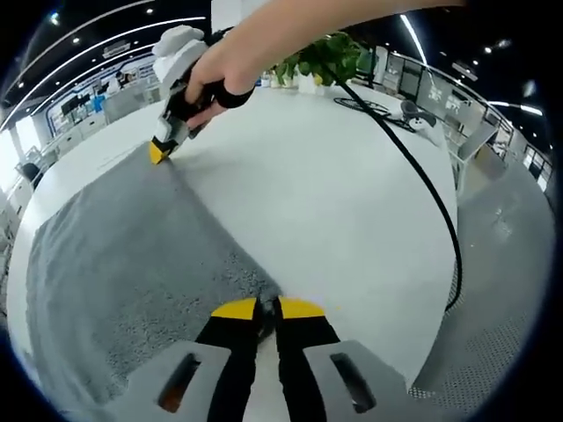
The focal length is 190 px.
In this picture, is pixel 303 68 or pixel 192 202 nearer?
pixel 192 202

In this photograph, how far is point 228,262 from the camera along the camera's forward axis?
0.450 feet

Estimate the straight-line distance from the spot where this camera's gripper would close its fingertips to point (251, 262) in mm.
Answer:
27

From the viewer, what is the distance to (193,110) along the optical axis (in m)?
0.182

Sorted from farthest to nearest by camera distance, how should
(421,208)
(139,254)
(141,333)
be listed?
(421,208) → (139,254) → (141,333)

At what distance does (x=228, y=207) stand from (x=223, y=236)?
0.038 metres

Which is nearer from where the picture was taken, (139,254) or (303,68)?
(139,254)

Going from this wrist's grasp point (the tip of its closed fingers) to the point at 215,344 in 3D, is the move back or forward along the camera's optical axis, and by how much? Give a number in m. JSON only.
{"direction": "back", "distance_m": 0.064}

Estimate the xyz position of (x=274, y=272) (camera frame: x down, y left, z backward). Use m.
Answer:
(0.045, 0.001, -0.139)

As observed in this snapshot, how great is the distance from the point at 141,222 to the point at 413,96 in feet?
21.978

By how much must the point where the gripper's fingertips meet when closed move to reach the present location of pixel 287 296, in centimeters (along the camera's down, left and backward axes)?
(0.9, -1.1, -0.2)

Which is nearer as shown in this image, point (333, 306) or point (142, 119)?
point (333, 306)

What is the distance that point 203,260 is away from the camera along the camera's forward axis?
0.451ft

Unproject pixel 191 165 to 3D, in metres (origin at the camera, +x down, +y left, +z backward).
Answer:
(-0.068, 0.118, -0.237)

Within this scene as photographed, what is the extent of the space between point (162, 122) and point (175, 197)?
0.094m

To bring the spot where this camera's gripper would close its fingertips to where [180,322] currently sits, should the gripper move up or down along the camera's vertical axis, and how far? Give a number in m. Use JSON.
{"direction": "down", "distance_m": 0.024}

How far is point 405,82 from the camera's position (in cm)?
357.5

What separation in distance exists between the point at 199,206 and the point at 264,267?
0.309ft

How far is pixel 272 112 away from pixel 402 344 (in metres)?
0.483

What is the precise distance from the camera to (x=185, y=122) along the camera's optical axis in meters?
0.187

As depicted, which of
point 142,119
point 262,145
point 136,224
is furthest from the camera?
point 142,119

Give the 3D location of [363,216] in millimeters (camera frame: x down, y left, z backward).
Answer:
(2, -93, -182)

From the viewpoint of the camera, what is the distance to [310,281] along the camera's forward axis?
0.442ft

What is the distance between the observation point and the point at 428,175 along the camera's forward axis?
262mm

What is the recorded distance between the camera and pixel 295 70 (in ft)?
1.833

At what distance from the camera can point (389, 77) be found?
390.1cm

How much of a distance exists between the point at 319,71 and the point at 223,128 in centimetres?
44.3
